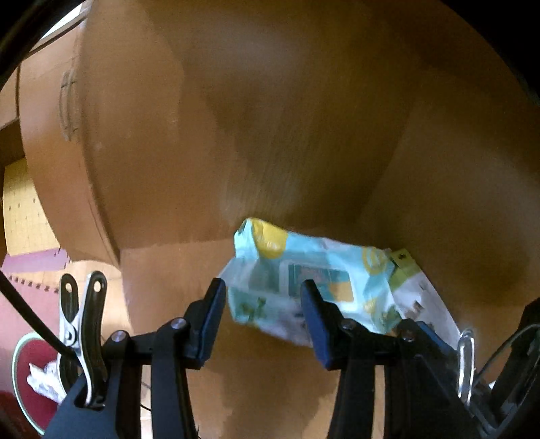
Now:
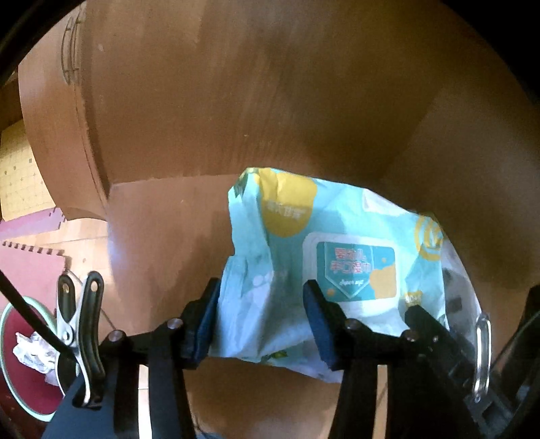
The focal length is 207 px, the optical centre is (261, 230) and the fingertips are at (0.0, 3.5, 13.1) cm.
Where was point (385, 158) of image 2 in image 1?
[357, 202]
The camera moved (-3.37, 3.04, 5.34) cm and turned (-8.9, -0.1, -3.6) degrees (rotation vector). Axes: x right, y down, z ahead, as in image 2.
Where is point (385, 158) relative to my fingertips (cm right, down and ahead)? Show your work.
Match in image 1: (357, 202)
Lens distortion: too large to triangulate
Depth by eye ≈ 25.5 cm
Right of the camera ≈ 18.5 cm
Down from the camera ≈ -10.7 cm
Offset = (right, down, depth) - fingertips = (18.5, -10.7, 25.5) - (0.0, 3.5, 13.1) = (18.5, -14.2, 12.4) cm
Would closing now pinch that exact spot? no
